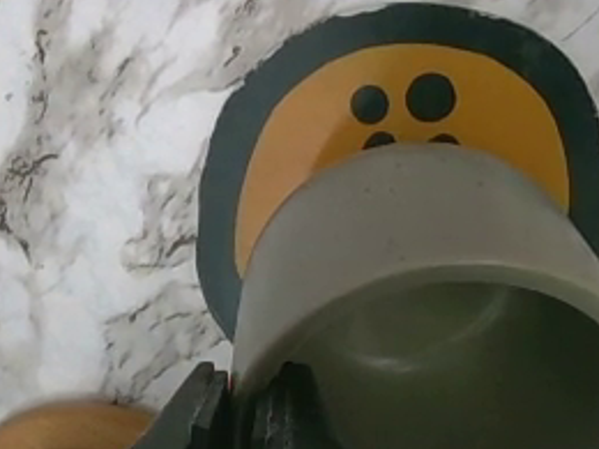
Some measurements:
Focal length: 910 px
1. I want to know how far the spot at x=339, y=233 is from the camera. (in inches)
roughly 5.5 inches
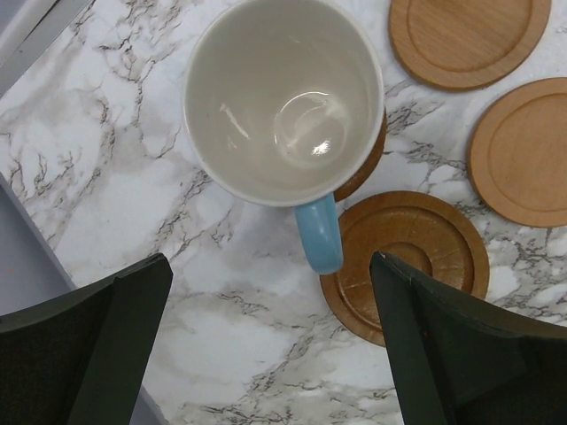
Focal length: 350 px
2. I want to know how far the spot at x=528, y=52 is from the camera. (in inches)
roughly 8.0 inches
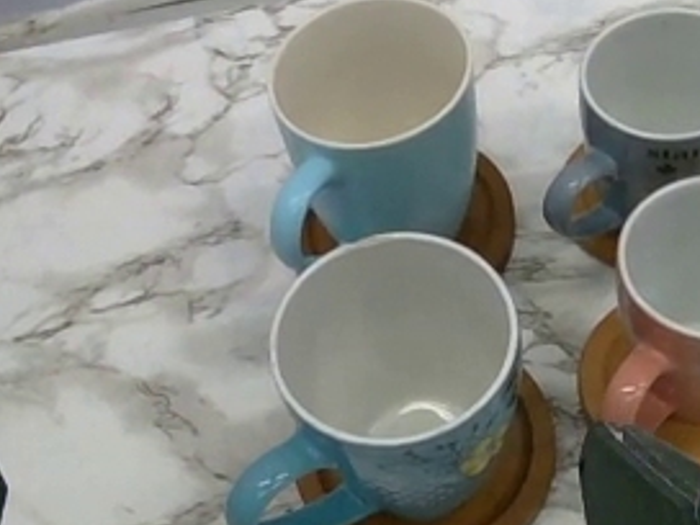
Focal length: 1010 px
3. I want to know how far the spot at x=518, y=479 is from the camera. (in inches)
roughly 15.9 inches
